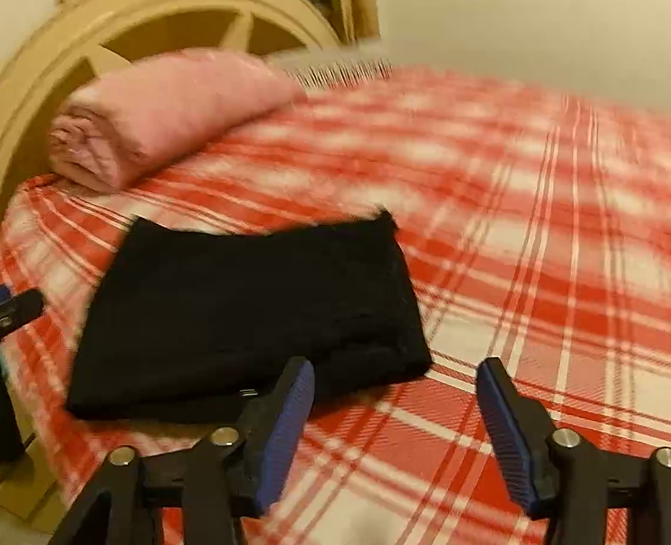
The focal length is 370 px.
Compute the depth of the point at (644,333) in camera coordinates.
8.9 inches
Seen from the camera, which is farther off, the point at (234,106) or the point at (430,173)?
the point at (234,106)
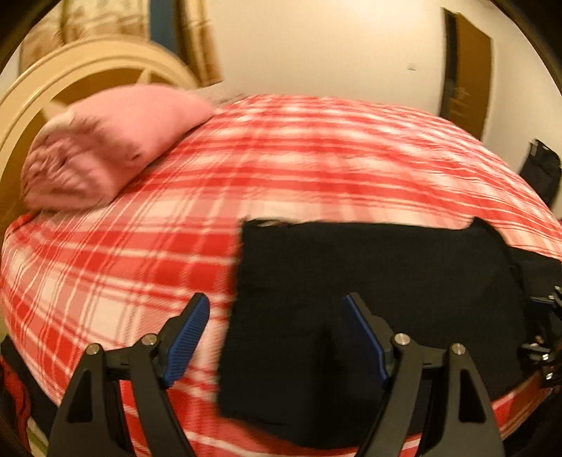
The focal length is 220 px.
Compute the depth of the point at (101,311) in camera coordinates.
6.3 inches
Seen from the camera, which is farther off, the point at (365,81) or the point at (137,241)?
the point at (365,81)
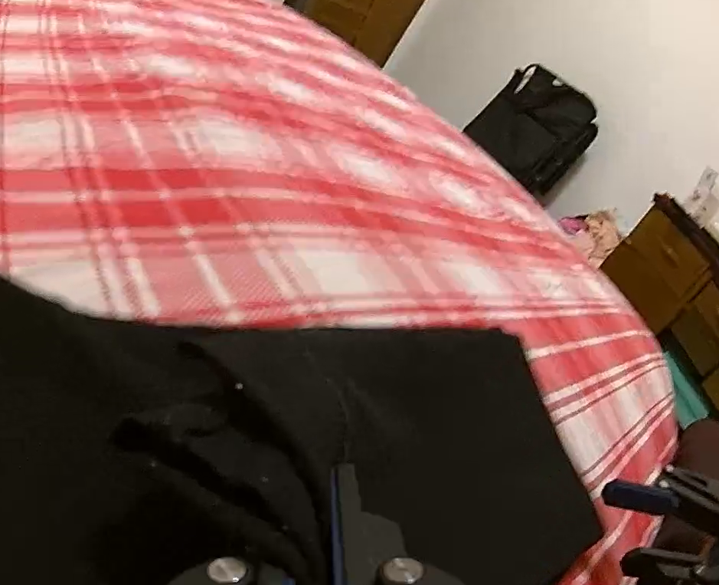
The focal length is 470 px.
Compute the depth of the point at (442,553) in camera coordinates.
7.1 inches
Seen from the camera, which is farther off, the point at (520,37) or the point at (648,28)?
the point at (520,37)
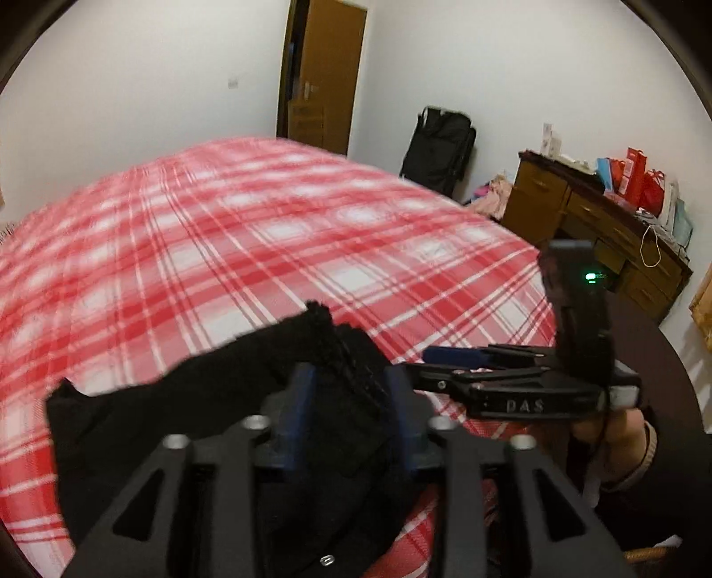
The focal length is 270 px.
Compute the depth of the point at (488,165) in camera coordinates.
66.7 inches
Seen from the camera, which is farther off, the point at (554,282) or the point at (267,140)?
the point at (267,140)
